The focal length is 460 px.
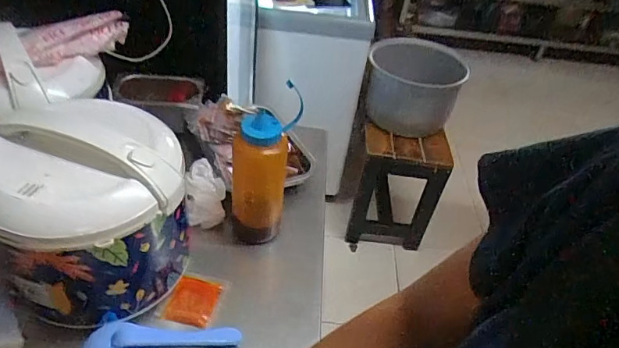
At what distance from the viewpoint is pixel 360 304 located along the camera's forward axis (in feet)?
5.65

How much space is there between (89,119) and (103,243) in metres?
0.16

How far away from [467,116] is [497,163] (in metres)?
1.58

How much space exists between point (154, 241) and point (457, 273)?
358mm

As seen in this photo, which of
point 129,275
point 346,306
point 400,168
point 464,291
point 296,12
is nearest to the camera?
point 464,291

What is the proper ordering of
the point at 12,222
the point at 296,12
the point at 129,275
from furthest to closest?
the point at 296,12
the point at 129,275
the point at 12,222

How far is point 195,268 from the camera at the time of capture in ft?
2.25

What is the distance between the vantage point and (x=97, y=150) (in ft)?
1.70

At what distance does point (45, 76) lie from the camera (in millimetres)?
667

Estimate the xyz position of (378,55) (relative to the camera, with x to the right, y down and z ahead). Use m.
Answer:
(0.236, -0.407, 1.591)

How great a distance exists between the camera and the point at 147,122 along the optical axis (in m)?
0.61

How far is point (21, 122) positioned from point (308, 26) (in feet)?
3.24

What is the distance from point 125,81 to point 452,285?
2.552 ft

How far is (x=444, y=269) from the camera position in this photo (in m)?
0.40

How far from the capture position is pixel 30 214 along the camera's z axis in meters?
0.47

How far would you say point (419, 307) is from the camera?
40.7 cm

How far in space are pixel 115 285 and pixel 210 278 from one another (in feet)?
0.54

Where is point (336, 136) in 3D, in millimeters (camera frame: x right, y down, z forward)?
(108, -146, 1814)

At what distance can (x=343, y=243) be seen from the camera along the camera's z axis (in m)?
1.72

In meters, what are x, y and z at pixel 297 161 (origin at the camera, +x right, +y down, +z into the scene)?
(-0.022, -0.022, 0.861)

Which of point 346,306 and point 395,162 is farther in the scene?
point 346,306

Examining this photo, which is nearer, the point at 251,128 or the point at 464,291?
the point at 464,291

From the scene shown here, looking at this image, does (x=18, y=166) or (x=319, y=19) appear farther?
(x=319, y=19)
